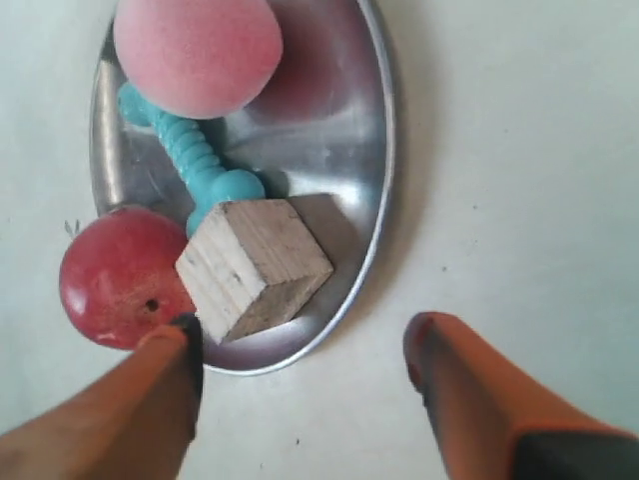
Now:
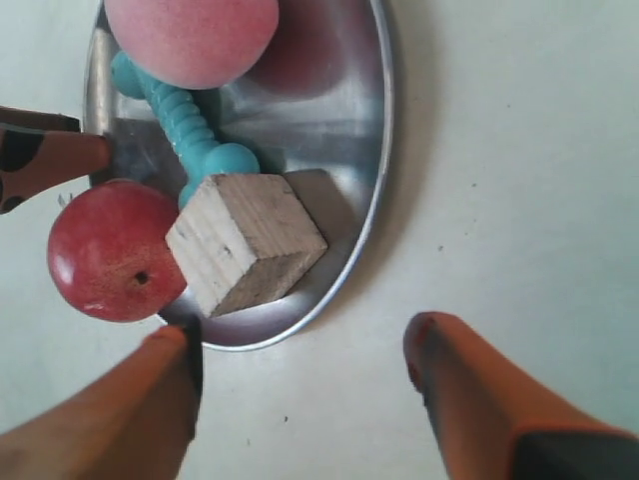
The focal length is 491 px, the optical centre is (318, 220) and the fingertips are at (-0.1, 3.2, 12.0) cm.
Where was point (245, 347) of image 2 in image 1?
[255, 371]
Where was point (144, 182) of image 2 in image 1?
[150, 207]
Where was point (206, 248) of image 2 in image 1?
[215, 275]
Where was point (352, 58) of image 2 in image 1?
[354, 87]
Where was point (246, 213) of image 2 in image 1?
[253, 240]
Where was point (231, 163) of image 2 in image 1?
[237, 190]
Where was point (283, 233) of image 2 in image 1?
[290, 258]
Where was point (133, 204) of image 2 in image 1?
[142, 233]
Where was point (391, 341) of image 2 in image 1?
[399, 362]
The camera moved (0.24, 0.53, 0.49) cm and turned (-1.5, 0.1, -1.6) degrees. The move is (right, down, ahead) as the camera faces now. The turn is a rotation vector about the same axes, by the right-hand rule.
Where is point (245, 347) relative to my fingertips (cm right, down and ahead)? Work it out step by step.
In image 1: (255, 371)
Lens distortion: small
With the camera's turn undone = (255, 371) rotated by (1.5, -0.1, 1.6) degrees = (251, 355)
Parallax in y = 355 - 347 = 8 px, too small to triangulate
Estimated depth ≈ 27.2 cm
Right of the camera = (x - centre x) · depth / focal length = (245 - 318) · 27.2 / 491 = -4.0 cm
Down from the camera = (y - centre y) · depth / focal length = (347 - 220) · 27.2 / 491 = 7.0 cm
From the fingertips = (right, down, depth) - fingertips = (-4.0, 7.0, 27.2) - (-0.1, 3.2, 12.0) = (-3.9, 3.8, 15.2) cm
Between the fingers? no
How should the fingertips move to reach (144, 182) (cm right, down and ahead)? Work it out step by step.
In image 1: (150, 207)
Lens distortion: small
With the camera's turn undone = (150, 207) rotated by (1.5, -0.1, 1.6) degrees = (149, 189)
Parallax in y = 189 - 182 = 7 px, too small to triangulate
Estimated depth ≈ 34.8 cm
Right of the camera = (x - centre x) · depth / focal length = (144 - 318) · 34.8 / 491 = -12.3 cm
Down from the camera = (y - centre y) · depth / focal length = (182 - 220) · 34.8 / 491 = -2.7 cm
From the fingertips = (right, down, depth) - fingertips = (-12.3, -2.7, 34.8) - (-0.1, 3.2, 12.0) = (-12.2, -5.9, 22.8) cm
Between the fingers? no
